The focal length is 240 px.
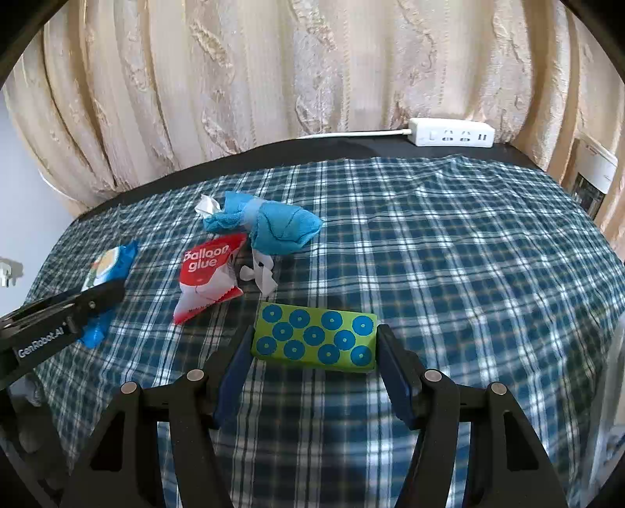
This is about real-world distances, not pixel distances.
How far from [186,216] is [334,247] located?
0.680ft

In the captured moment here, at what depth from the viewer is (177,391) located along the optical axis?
60mm

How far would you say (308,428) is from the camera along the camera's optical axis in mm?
114

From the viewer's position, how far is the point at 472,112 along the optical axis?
306mm

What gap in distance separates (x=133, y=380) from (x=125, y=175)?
1.546 ft

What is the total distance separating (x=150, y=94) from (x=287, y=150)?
0.27 meters

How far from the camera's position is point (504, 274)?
0.16 metres

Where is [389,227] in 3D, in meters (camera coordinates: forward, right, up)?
(0.213, 0.070, 0.035)

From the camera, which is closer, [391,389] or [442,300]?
[391,389]

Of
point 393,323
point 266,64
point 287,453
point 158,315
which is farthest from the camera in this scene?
point 266,64

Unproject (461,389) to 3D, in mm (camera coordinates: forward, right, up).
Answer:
(64, 52, -43)

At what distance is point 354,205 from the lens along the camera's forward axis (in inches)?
9.59

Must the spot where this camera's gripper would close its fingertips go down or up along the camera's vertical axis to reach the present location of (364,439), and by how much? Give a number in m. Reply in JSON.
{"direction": "down", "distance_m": 0.060}

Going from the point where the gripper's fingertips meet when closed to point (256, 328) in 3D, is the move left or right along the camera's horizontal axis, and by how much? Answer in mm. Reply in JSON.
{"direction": "left", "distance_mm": 28}

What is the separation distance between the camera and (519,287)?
0.14 m

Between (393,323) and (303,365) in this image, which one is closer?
(303,365)

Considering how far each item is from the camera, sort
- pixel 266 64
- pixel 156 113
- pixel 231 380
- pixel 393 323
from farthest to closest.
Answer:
pixel 156 113 > pixel 266 64 > pixel 393 323 > pixel 231 380

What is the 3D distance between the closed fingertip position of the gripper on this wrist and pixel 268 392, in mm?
51

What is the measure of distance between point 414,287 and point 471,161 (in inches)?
10.91

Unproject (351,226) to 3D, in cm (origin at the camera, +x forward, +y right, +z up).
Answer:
(22.2, 3.5, 3.6)

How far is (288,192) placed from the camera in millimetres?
279

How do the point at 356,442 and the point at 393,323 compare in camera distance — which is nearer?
the point at 356,442

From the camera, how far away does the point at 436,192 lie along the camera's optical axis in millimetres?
243

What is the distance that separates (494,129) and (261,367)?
1.748ft

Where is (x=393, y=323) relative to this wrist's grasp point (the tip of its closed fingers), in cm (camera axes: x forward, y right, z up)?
(2.0, 5.2, -0.2)

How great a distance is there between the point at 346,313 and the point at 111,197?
61.3cm

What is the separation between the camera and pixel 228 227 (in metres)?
0.21
